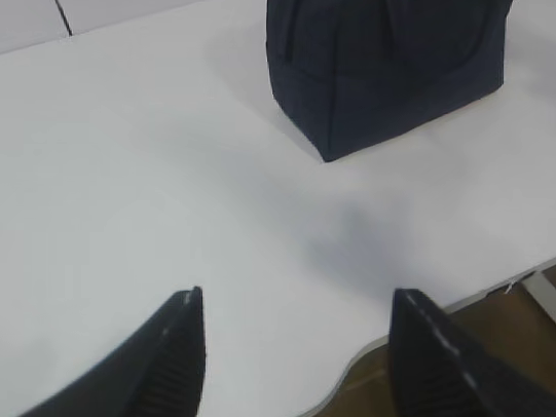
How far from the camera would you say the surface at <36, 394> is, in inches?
14.6 inches
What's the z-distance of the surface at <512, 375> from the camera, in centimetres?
8.2 centimetres
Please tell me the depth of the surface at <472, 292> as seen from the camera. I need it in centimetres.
41.4 centimetres
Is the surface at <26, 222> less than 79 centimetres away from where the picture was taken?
yes
